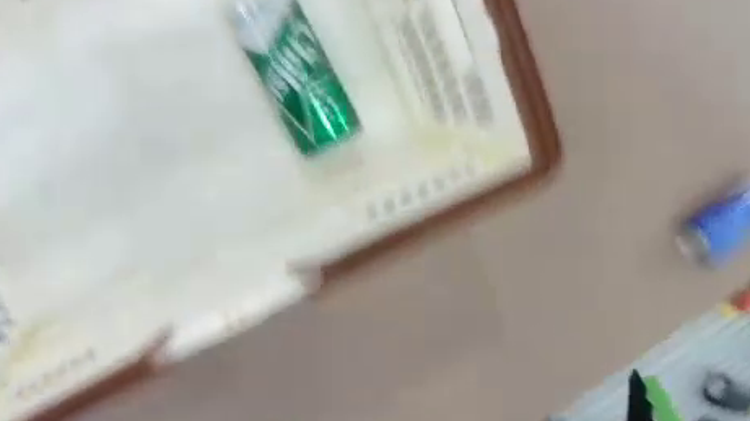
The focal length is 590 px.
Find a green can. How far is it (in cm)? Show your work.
Pixel: (295, 67)
Endpoints: (263, 84), (324, 52)
Apparent size = √((324 − 263)² + (84 − 52)²) = 69 px
Actual size ≈ 4.9 cm
Distance = focal length × actual size ÷ apparent size = 590 × 4.9 ÷ 69 = 41.9 cm
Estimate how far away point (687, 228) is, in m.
0.623
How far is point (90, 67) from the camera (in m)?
0.378
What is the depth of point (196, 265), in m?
0.409
